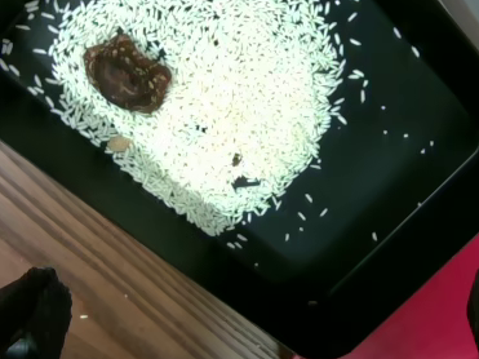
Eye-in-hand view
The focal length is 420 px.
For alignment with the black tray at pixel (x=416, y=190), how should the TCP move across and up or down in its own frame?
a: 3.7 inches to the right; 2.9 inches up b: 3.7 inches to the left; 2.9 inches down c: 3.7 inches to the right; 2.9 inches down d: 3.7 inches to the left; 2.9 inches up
c
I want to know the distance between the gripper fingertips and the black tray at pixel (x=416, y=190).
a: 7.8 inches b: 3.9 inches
a
